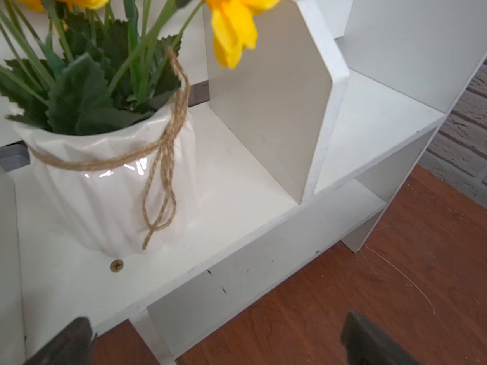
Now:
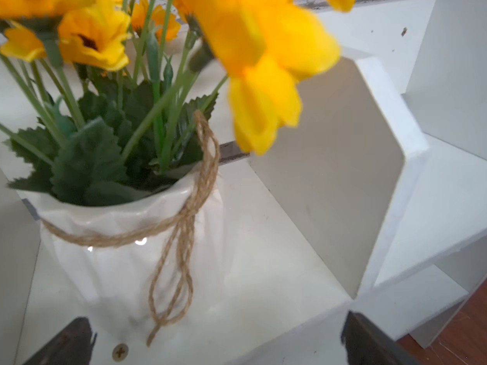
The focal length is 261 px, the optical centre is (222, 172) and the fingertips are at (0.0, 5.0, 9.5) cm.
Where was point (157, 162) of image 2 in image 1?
[134, 98]
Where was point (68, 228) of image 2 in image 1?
[66, 156]
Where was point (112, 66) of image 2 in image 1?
[94, 4]
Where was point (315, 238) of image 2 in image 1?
[269, 163]
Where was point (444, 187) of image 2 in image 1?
[367, 115]
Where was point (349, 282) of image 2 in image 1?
[295, 191]
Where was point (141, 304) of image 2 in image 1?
[134, 218]
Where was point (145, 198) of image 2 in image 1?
[132, 125]
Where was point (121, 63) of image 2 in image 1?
[102, 1]
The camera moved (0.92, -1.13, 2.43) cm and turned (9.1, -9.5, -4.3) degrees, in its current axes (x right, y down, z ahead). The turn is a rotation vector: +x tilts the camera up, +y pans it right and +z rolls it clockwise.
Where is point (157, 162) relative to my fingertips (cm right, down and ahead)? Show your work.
Same point in image 1: (134, 98)
Lens distortion: small
Corrected for the turn = (134, 98) rotated by (-9.1, 9.5, 4.3) degrees = (186, 139)
Disparity in x = 186 - 157 = 29 px
Pixels from centre = 186 - 222 = -36 px
Depth = (focal length · move right - pixels from centre · move ahead) / disparity = (261 · 0.92 - (-36) · 2.43) / 29 = (240.12 - (-87.48)) / 29 = 327.6 / 29 = 11.3 cm
Right of the camera = (x - centre x) · depth / focal length = (157 - 222) · 11.3 / 261 = -2.8 cm
Down from the camera = (y - centre y) · depth / focal length = (162 - 172) · 11.3 / 261 = -0.4 cm
From the fingertips = (right, down, depth) - fingertips = (-2.8, -0.4, 11.3) - (0.0, 5.0, 9.5) = (-2.8, -5.4, 1.8) cm
Would the fingertips close on that exact spot? no
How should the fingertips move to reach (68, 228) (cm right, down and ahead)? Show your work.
Same point in image 1: (66, 156)
Lens distortion: small
Corrected for the turn = (66, 156) rotated by (-9.1, 9.5, 4.3) degrees = (120, 188)
Disparity in x = 120 - 68 = 52 px
Pixels from centre = 120 - 222 = -102 px
Depth = (focal length · move right - pixels from centre · move ahead) / disparity = (261 · 0.92 - (-102) · 2.43) / 52 = (240.12 - (-247.86)) / 52 = 487.98 / 52 = 9.4 cm
Right of the camera = (x - centre x) · depth / focal length = (68 - 222) · 9.4 / 261 = -5.5 cm
Down from the camera = (y - centre y) · depth / focal length = (228 - 172) · 9.4 / 261 = 2.0 cm
From the fingertips = (right, down, depth) - fingertips = (-5.5, 2.0, 9.4) - (0.0, 5.0, 9.5) = (-5.5, -3.0, -0.1) cm
Would the fingertips close on that exact spot? no
